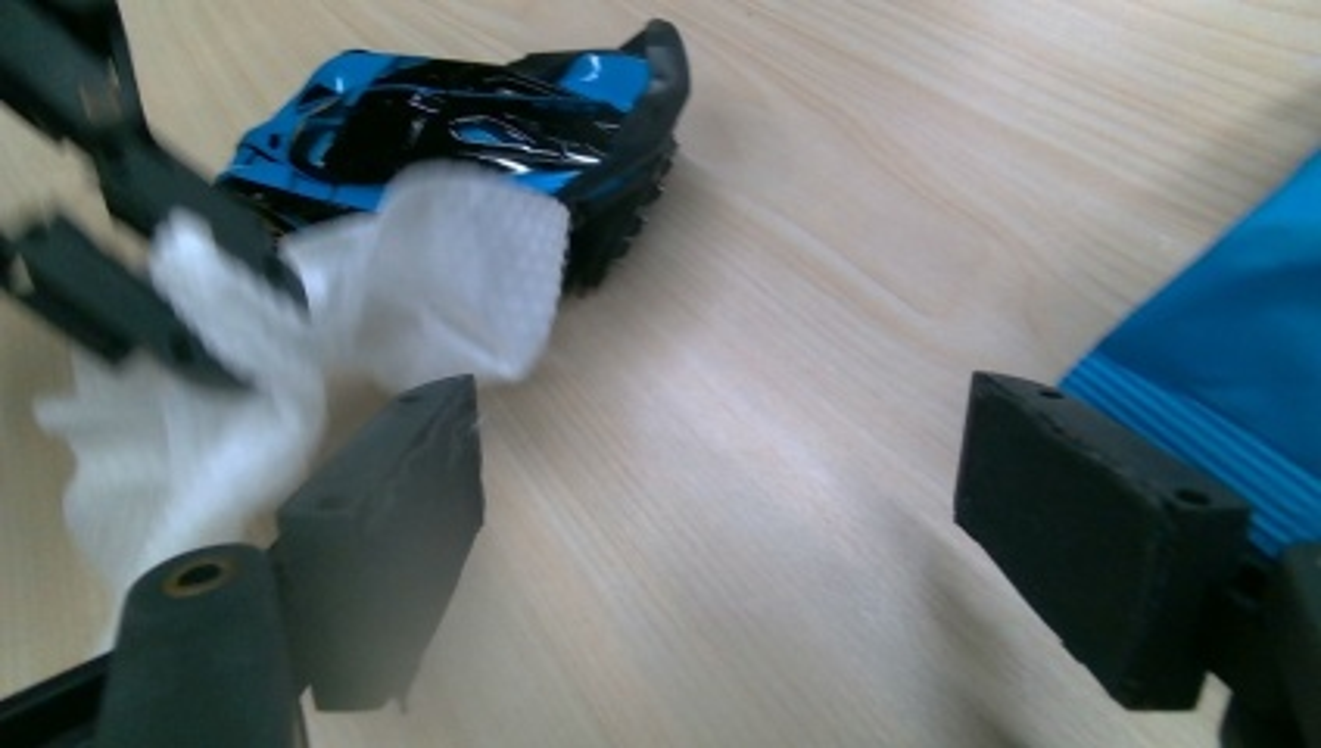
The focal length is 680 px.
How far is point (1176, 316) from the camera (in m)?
0.096
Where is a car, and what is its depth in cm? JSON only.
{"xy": [562, 116], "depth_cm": 16.5}
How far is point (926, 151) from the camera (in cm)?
17.5
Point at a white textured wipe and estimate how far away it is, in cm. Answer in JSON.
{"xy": [428, 275], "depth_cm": 12.9}
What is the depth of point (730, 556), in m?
0.129
